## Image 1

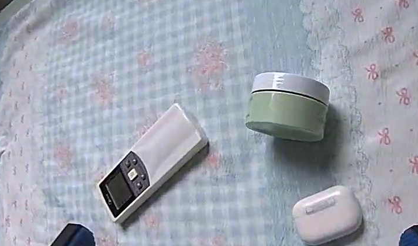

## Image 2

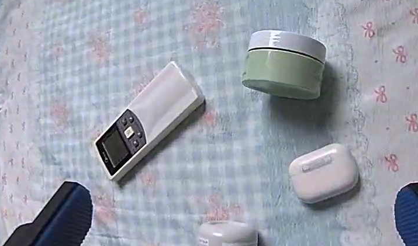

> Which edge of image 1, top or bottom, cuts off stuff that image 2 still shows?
bottom
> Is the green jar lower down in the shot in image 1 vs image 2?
yes
